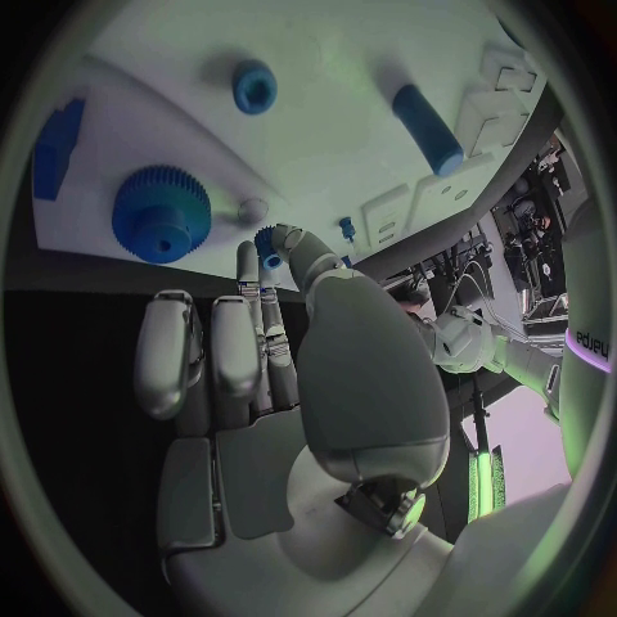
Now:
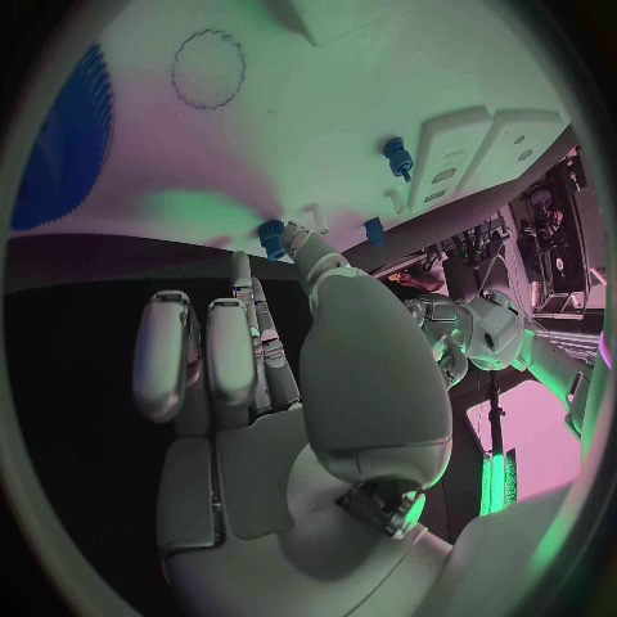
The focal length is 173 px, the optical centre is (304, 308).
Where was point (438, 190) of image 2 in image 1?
[388, 235]
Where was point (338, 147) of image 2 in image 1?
[311, 228]
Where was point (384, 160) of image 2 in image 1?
[339, 228]
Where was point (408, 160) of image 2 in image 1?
[352, 230]
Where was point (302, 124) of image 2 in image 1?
[291, 223]
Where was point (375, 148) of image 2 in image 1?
[333, 224]
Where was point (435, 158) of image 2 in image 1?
[374, 221]
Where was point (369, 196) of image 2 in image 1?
[336, 245]
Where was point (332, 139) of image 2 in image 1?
[307, 226]
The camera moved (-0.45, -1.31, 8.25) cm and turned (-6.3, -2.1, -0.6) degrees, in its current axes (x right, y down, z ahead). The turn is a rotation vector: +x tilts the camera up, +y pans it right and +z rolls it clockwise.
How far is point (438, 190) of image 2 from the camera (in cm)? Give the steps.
Same point in image 1: (388, 235)
Lens distortion: too large to triangulate
Depth by eye ≈ 12.7 cm
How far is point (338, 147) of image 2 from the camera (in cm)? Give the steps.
Same point in image 1: (311, 228)
Lens distortion: too large to triangulate
Depth by eye ≈ 7.7 cm
